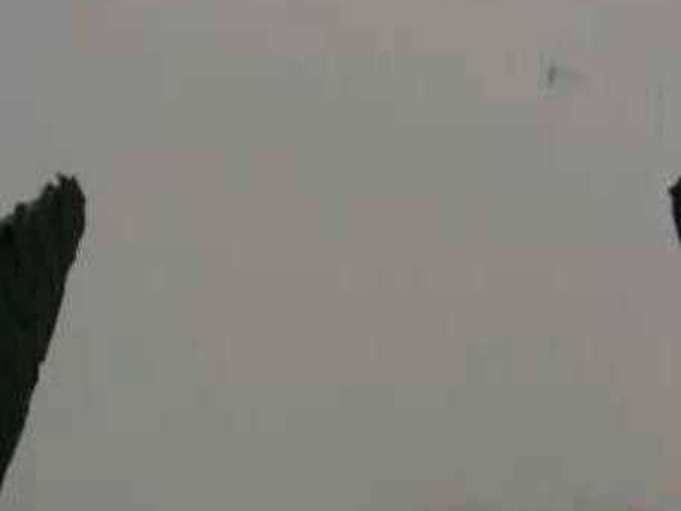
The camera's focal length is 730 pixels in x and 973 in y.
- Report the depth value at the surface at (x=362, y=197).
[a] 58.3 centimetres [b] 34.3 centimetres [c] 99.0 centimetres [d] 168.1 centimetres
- [a] 58.3 centimetres
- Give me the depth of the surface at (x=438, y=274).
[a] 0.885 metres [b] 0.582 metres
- [b] 0.582 metres
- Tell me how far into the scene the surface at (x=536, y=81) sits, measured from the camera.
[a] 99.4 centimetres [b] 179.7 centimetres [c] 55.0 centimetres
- [c] 55.0 centimetres
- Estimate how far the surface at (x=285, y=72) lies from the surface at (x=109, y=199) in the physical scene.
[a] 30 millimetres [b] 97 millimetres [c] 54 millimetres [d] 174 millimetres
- [d] 174 millimetres
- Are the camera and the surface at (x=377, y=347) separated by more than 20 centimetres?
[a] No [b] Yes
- [b] Yes
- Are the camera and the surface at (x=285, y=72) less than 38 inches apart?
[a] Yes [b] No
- [a] Yes
